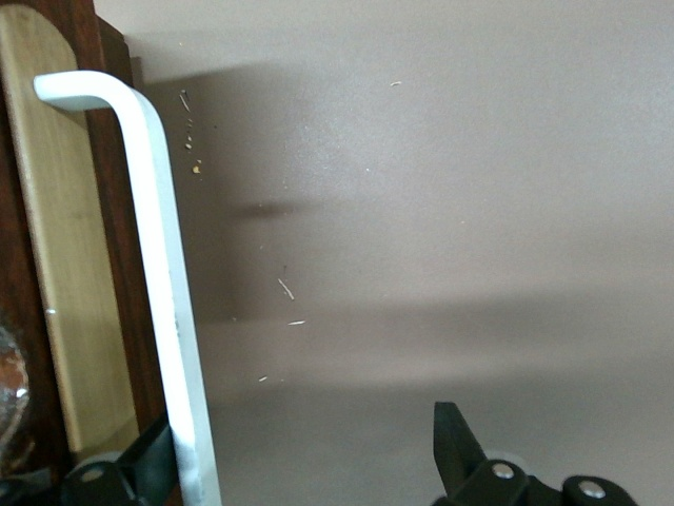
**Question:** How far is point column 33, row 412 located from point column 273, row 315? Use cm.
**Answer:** About 15.8 cm

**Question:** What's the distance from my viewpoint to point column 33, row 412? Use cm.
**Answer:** About 12.3 cm

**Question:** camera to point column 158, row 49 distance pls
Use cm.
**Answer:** About 26.3 cm

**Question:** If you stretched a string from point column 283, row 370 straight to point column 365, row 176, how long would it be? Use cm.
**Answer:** About 14.0 cm

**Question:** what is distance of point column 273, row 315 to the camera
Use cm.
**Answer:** About 27.3 cm

